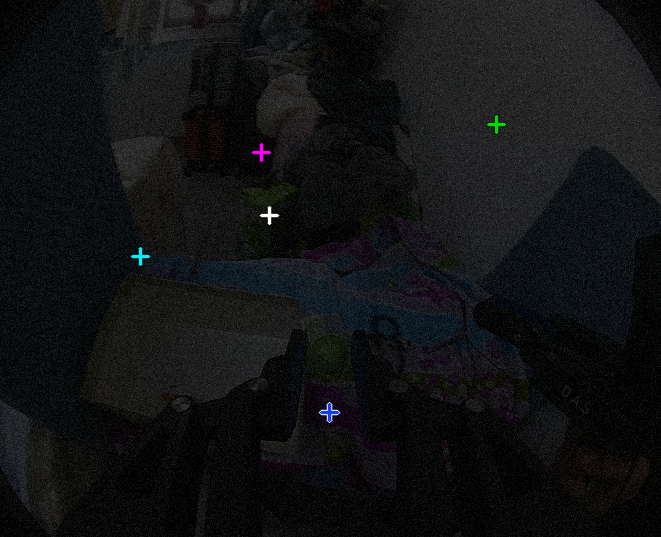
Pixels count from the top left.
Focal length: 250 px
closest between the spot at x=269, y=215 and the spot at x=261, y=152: spot at x=269, y=215
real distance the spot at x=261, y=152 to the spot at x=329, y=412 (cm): 133.8
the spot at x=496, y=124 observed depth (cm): 50.4
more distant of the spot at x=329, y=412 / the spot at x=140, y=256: spot at x=140, y=256
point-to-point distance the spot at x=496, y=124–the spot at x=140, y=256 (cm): 90.3
